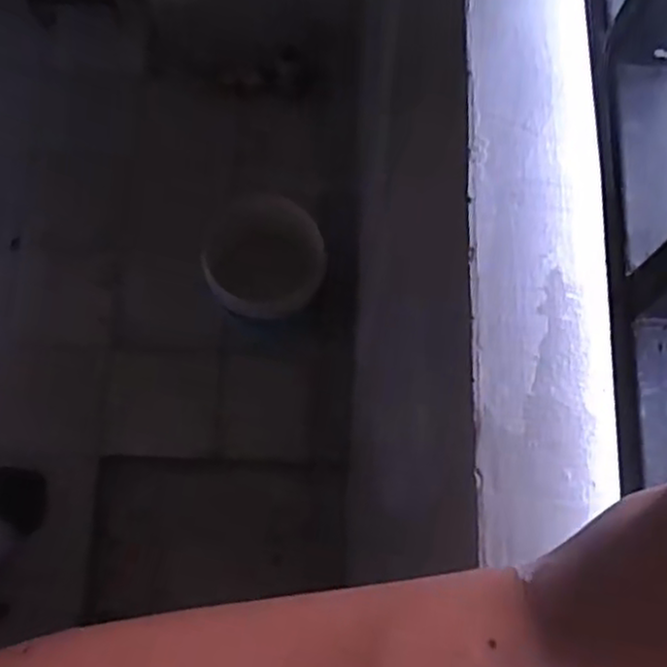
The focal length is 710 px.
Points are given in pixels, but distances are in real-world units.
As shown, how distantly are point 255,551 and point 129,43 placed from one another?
1601 millimetres

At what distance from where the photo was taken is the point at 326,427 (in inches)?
72.81

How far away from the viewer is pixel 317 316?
186.4 centimetres

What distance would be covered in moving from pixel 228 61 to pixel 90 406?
41.92 inches

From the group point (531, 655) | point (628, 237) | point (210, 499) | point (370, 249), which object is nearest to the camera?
point (531, 655)

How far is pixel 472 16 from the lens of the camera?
0.440 meters

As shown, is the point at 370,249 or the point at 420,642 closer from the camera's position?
the point at 420,642

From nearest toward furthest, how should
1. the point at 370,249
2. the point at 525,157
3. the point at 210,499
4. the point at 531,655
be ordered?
the point at 531,655 → the point at 525,157 → the point at 210,499 → the point at 370,249

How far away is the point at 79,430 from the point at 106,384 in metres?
0.141

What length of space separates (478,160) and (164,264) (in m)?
1.720

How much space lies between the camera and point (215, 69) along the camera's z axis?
210.9 cm

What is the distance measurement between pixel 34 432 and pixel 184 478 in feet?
1.723

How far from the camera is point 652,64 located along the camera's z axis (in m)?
0.323

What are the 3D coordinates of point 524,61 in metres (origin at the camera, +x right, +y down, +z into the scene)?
(0.115, -0.163, 0.435)

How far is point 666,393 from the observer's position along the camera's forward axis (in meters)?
0.273

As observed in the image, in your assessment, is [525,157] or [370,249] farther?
[370,249]

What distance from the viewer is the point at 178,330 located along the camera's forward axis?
6.659 ft

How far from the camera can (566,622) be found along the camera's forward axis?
0.708ft

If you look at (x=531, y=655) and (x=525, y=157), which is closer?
(x=531, y=655)

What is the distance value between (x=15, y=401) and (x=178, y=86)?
102.5 cm

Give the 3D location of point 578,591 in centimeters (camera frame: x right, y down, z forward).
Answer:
(7.7, 8.1, 21.8)

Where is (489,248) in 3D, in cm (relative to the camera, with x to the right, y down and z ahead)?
(8.5, -4.6, 38.7)

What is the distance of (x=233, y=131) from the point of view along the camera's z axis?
212.6 centimetres
